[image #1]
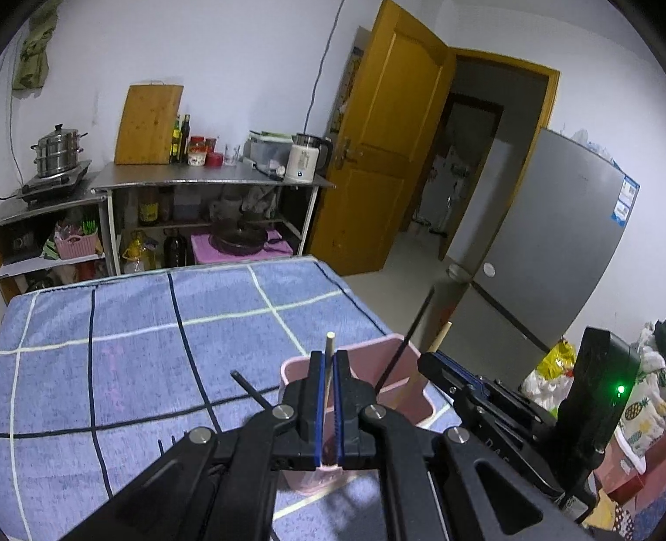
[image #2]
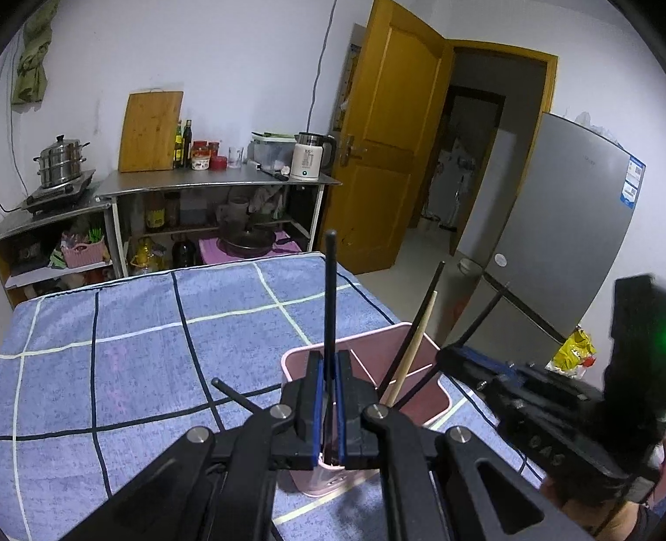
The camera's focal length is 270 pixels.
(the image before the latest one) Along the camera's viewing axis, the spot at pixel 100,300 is 0.338 m out.
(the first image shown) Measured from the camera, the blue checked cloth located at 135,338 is 0.314 m away.
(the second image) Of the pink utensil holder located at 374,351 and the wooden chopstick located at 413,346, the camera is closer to the wooden chopstick.
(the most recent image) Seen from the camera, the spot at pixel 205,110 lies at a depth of 1.151 m.
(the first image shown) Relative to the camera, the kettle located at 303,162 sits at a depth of 1.211 m.
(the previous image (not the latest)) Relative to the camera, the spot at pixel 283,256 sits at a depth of 1.426 m.
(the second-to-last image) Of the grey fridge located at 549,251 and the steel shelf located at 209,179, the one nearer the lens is the grey fridge.
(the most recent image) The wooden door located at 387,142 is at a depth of 1.512 m.
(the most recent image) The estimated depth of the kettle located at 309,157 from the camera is 1.195 m.
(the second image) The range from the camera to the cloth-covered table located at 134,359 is 0.281 m.
